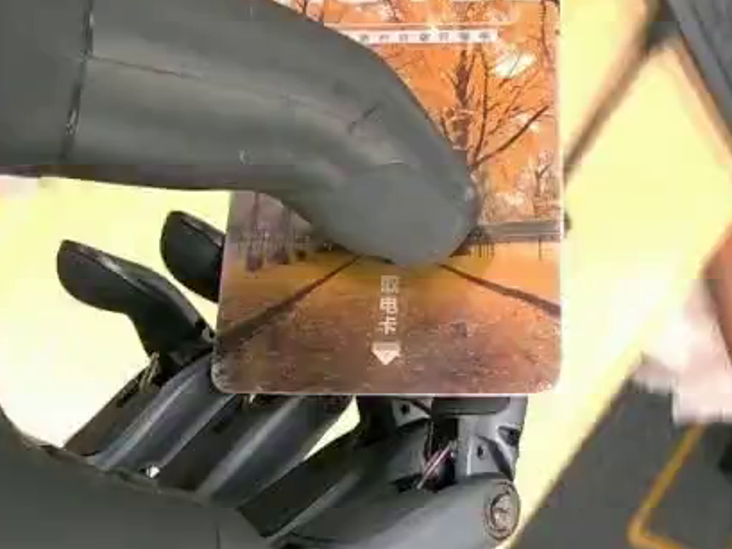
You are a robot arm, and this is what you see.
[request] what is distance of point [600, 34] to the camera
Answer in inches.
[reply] 19 inches
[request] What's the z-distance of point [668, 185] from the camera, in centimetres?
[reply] 56 centimetres
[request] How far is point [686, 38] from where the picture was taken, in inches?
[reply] 20 inches
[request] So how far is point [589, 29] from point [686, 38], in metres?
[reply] 0.08 metres
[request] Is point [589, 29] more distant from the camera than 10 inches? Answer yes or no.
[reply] yes
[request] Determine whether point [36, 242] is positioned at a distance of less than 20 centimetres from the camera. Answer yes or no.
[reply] no
